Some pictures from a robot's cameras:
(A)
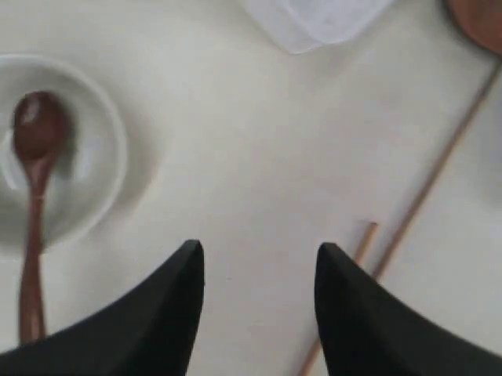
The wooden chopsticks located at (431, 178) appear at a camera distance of 33.4 cm.
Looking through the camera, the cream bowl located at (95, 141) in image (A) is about 29.2 cm away.
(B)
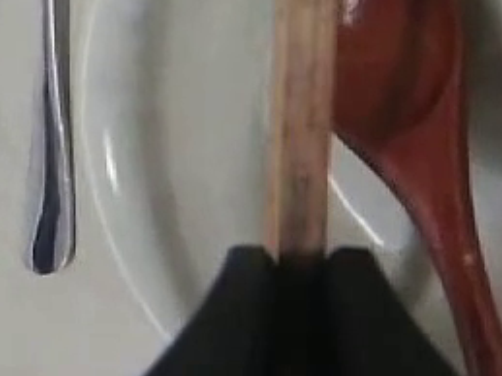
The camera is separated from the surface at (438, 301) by 21.1 cm.
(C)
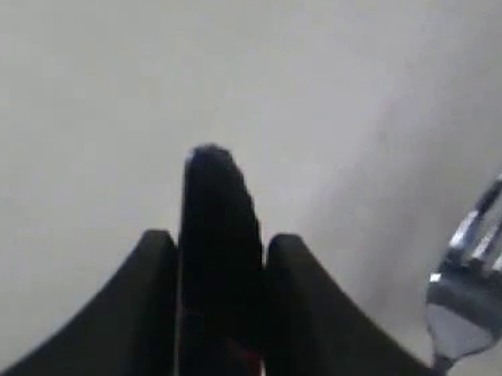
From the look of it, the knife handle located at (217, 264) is 10.4 cm from the camera.
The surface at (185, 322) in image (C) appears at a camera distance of 8.6 cm.
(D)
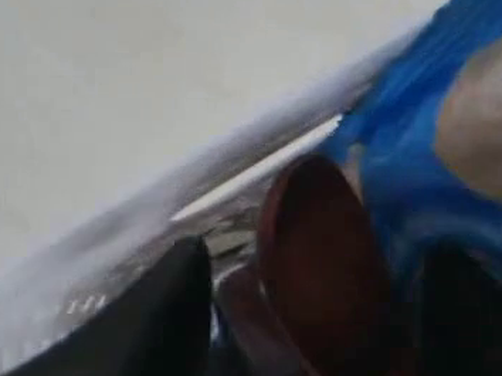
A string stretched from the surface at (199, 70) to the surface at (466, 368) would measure 15.4 cm.
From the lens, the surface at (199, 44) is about 22.8 cm away.
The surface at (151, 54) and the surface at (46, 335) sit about 9.3 cm from each other.
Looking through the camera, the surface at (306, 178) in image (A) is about 32.3 cm away.
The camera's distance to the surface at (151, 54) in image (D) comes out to 23.0 cm.
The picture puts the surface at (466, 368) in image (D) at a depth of 9.4 cm.
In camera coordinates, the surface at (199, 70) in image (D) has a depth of 22.7 cm.
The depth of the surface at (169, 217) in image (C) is 24.2 cm.
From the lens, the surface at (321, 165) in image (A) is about 32.3 cm away.
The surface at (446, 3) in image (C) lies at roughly 22.0 cm from the camera.
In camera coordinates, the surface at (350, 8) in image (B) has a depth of 19.0 cm.
